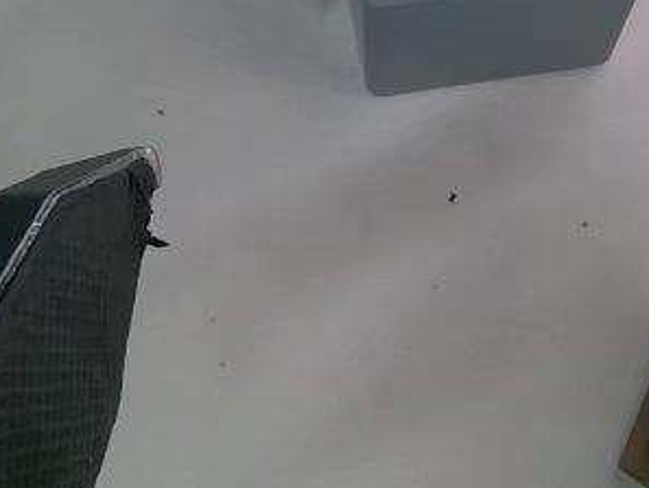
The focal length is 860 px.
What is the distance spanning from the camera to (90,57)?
0.237 metres

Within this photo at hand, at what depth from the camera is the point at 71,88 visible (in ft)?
0.766

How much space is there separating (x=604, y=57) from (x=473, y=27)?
43mm

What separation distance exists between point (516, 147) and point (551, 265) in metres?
0.033

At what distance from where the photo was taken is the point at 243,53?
9.19 inches

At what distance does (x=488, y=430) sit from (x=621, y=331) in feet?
0.127

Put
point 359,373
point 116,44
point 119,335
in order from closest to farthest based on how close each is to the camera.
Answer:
1. point 119,335
2. point 359,373
3. point 116,44

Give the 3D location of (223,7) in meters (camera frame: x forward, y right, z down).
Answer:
(0.239, -0.028, -0.067)

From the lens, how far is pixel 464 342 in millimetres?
199

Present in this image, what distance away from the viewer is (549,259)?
206 mm

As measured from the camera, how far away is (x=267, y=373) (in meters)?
0.200

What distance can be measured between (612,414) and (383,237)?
0.066 m

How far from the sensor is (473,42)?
0.692 ft

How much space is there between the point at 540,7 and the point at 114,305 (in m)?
0.146

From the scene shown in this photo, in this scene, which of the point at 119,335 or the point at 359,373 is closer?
the point at 119,335

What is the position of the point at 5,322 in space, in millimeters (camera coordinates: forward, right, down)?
(71, -25, 6)

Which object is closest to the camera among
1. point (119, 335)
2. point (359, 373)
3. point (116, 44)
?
point (119, 335)

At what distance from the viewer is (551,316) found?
0.656 ft

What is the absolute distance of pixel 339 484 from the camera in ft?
0.621

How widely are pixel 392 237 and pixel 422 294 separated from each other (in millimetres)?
16

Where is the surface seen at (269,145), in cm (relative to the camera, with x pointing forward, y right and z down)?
(22.3, -1.4, -2.6)
